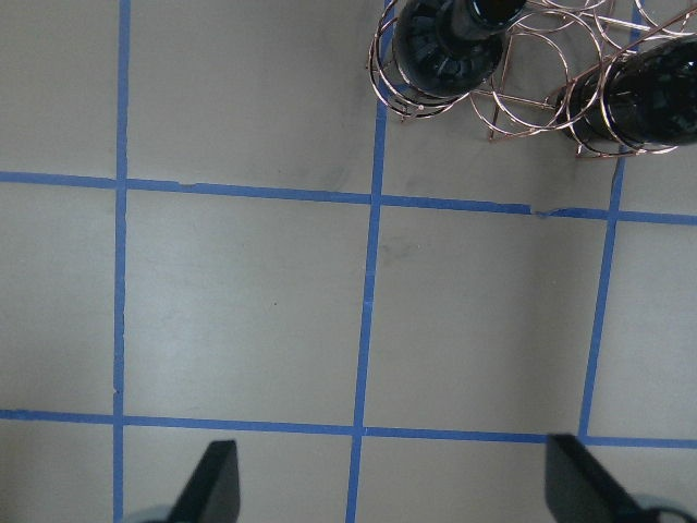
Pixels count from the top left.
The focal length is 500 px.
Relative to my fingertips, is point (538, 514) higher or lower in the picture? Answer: Lower.
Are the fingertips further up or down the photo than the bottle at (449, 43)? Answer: Down.
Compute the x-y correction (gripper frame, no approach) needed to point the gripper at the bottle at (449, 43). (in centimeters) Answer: 4.5 cm to the right, 17.3 cm up.
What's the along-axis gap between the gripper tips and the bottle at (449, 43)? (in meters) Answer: Around 0.150 m.
